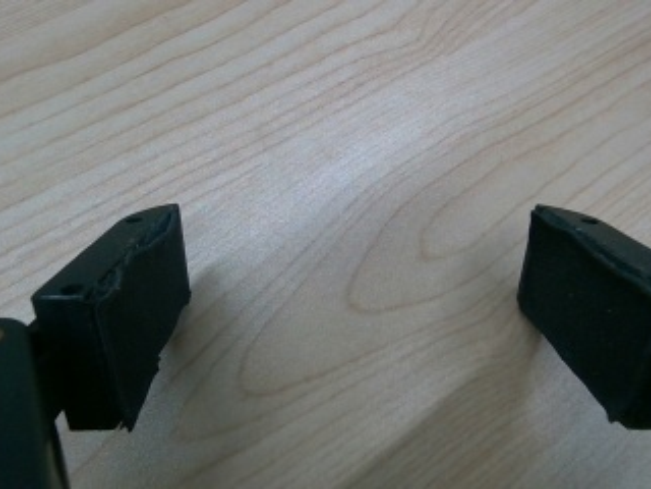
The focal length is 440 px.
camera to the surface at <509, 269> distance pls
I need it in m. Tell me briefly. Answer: Measured from the camera, the surface at <509, 269> is 0.115 metres away.
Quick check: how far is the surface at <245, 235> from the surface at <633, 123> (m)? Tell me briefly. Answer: As the crow flies, the surface at <245, 235> to the surface at <633, 123> is 0.117 metres.
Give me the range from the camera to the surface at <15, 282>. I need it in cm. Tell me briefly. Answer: The surface at <15, 282> is at a depth of 10.5 centimetres.
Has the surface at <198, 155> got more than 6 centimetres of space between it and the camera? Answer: Yes
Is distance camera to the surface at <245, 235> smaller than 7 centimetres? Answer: No
